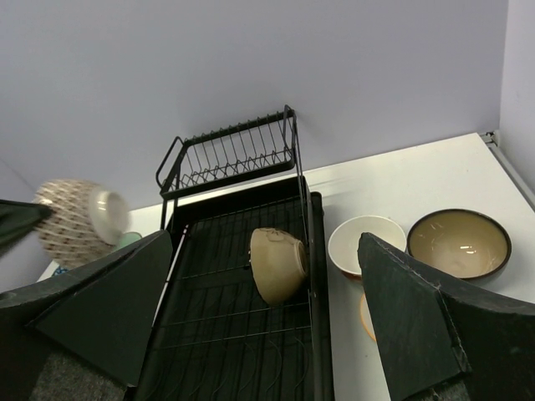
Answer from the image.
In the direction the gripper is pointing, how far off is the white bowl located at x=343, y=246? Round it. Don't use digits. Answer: eight inches
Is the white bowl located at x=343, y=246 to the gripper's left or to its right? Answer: right
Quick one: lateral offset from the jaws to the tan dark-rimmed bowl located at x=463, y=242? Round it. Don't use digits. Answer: right eleven inches
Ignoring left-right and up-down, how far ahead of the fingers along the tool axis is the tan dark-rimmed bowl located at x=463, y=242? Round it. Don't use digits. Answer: seven inches
